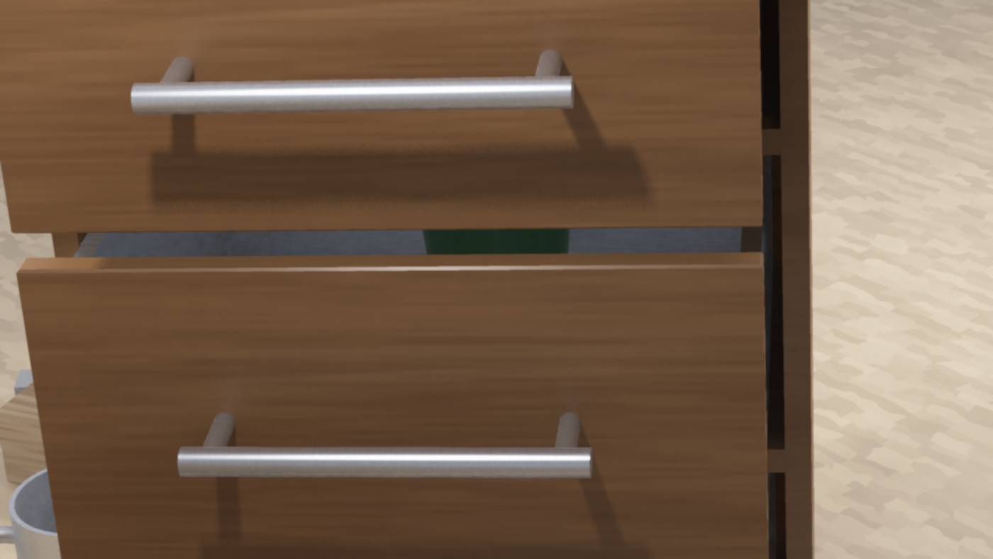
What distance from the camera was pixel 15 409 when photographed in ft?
5.389

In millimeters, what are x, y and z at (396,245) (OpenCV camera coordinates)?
(-47, -16, 1222)

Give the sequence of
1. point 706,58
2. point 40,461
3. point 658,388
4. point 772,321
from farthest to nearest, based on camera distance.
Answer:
point 40,461 > point 772,321 > point 658,388 > point 706,58

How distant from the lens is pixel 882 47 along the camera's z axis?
7.458ft

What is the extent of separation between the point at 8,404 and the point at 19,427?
1.9 cm

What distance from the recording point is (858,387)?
5.620ft

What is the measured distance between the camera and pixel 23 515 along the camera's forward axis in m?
1.481

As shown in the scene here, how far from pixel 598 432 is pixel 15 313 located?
102.1 centimetres

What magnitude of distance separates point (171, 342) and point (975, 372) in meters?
0.888

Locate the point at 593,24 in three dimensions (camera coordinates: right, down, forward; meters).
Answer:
(0.033, -0.088, 0.883)

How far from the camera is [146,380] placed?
0.963m

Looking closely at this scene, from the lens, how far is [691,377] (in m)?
0.937

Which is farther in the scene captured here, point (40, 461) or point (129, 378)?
point (40, 461)

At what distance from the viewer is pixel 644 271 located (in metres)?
0.920

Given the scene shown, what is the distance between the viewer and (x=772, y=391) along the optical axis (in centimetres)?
110.0

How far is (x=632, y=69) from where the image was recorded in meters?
0.888

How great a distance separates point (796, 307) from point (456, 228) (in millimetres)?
171

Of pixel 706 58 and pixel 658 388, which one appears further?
pixel 658 388

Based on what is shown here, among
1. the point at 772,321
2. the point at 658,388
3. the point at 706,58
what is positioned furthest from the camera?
the point at 772,321

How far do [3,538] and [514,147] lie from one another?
651mm

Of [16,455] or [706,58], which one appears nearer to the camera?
[706,58]

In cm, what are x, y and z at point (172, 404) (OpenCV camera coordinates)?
(-12.2, 4.7, 96.6)

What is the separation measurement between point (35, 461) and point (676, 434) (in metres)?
0.790
